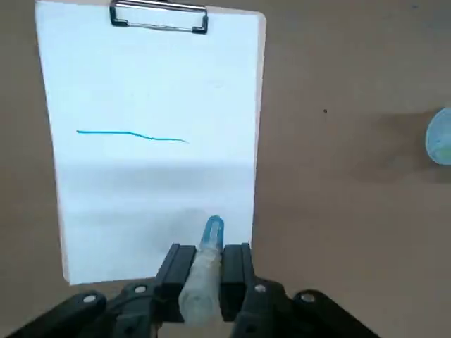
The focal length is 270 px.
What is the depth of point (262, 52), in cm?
30.0
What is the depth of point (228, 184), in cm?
32.4
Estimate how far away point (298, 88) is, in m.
0.32
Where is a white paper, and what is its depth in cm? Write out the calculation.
Pixel: (134, 85)
Edge pixels: (52, 142), (257, 142)
Span in pixels = 257 − 52 = 205 px
True span ≈ 22.0 cm
Depth = focal length × true span / span in pixels = 270 × 22.0 / 205 = 29.0 cm
